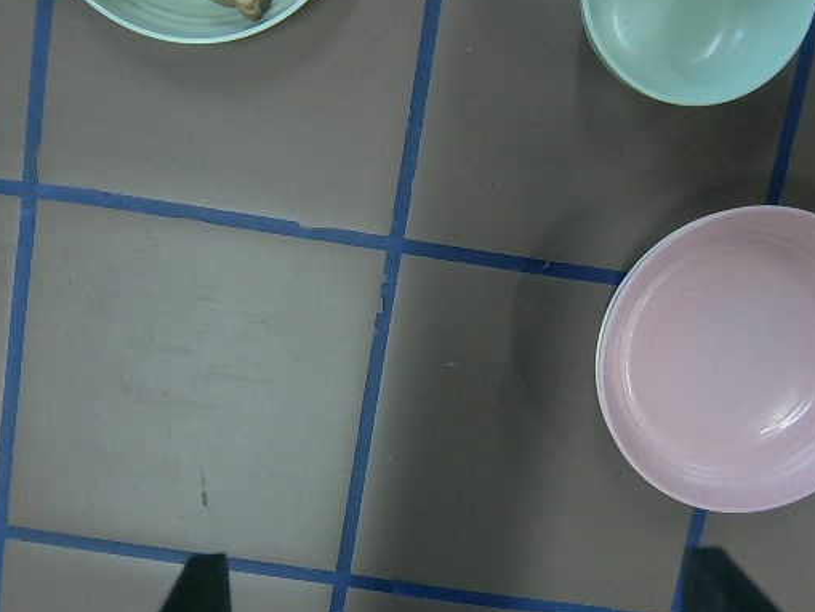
axial distance tip to the white plate at pixel column 167, row 13 (m): 0.326
end effector to the pink plate at pixel column 750, row 350 axial (m): 0.339
jaw alignment to the white plate at pixel column 167, row 13 (m; positive means right and down): -0.154, -0.204
L/R of the pink plate at pixel column 750, row 350 w.r.t. gripper: right
